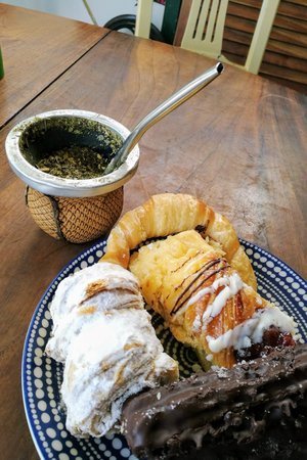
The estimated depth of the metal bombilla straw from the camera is 48 centimetres.
